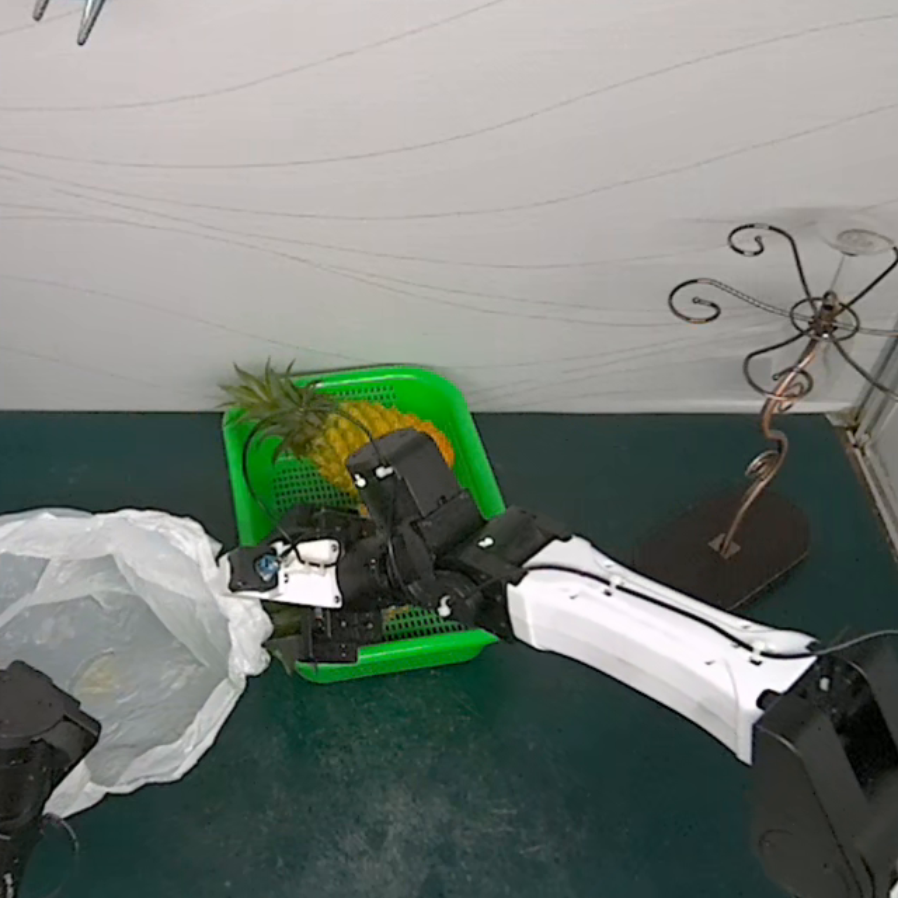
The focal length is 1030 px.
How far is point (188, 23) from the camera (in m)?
0.892
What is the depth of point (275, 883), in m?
0.882
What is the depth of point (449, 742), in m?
0.967
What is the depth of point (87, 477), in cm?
118.6
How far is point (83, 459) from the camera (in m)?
1.207
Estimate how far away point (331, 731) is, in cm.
97.9
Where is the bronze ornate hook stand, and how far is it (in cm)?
(754, 529), 107.2 cm
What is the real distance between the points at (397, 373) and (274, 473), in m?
0.186
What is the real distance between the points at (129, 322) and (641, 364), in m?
0.600
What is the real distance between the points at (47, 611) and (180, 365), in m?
0.337
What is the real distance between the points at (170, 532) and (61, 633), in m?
0.291
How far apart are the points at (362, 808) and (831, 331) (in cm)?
58.0
